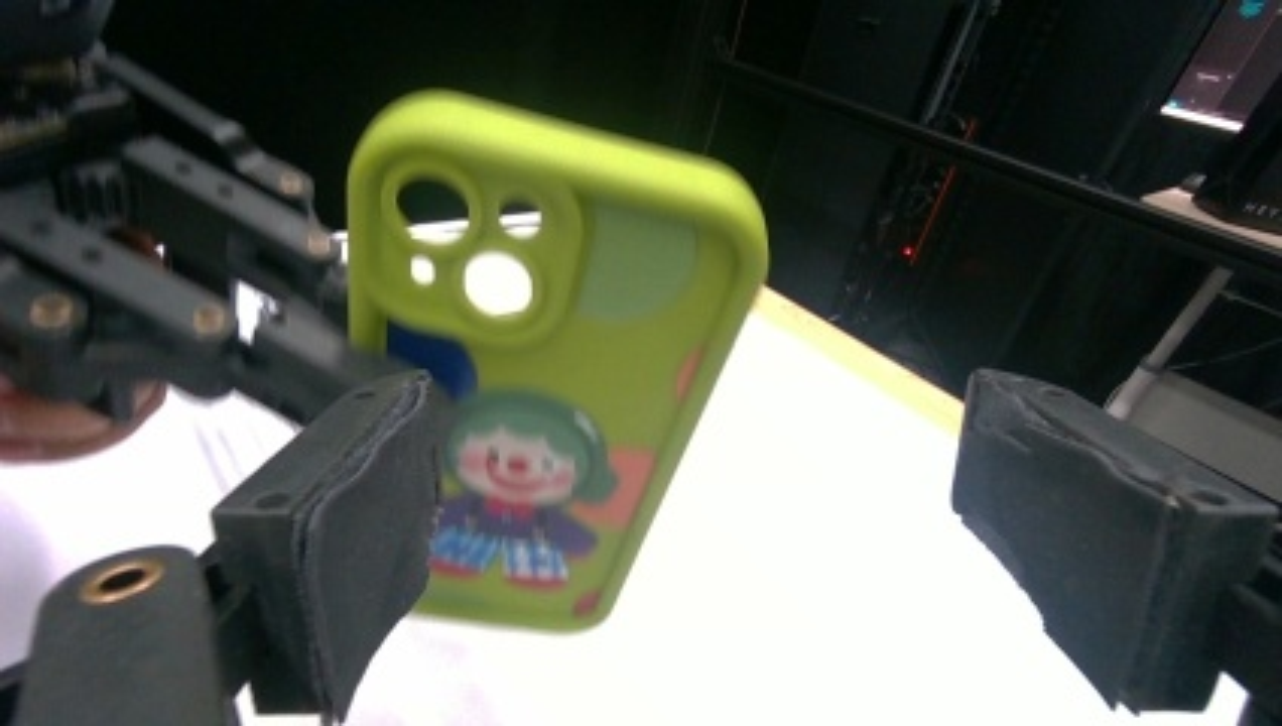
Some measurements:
Q: I'm curious how wide the phone case is. Answer in centimeters.
A: 7.6 cm
Q: Range to the phone case? Answer in centimeters.
A: 12.9 cm
